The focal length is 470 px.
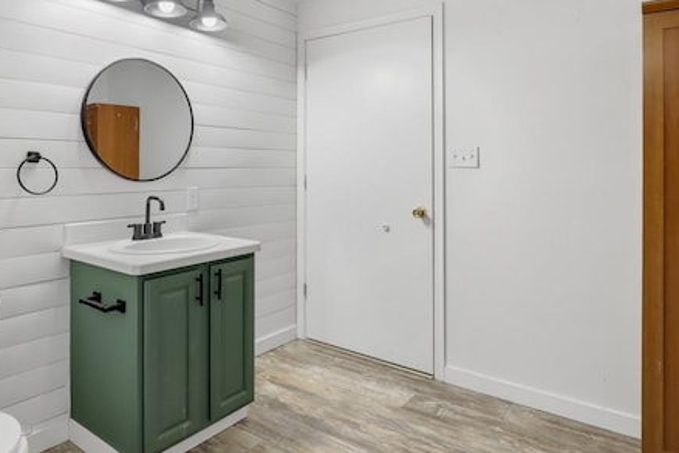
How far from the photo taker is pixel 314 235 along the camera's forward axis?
3423mm

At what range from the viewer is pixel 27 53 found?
1.93 m

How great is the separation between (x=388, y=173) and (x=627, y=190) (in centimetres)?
128

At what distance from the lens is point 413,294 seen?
3.03 metres

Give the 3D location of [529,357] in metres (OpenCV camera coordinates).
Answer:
(1.02, 0.70, 2.69)

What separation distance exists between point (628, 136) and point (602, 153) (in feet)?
0.43

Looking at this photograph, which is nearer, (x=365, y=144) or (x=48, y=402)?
(x=48, y=402)

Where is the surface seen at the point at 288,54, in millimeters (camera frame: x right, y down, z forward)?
(-370, -1239, 3308)

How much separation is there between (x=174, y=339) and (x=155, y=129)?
113 centimetres

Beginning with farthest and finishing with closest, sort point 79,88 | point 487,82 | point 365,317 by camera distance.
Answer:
point 365,317 → point 487,82 → point 79,88

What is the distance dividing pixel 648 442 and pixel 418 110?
6.35 feet

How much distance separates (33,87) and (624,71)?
2.72 meters

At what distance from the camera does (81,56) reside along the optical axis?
6.96 feet

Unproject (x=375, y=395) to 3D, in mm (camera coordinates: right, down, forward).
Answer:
(193, 941, 2757)

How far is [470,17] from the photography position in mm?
2690

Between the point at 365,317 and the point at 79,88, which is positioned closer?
the point at 79,88

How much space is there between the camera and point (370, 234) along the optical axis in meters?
3.17

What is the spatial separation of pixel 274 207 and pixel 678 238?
2.25 m

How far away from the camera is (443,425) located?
8.07 ft

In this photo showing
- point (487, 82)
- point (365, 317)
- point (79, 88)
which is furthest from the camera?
point (365, 317)

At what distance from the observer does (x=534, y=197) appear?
2.59 metres

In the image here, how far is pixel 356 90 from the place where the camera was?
3115 millimetres

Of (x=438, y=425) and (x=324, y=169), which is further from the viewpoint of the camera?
(x=324, y=169)
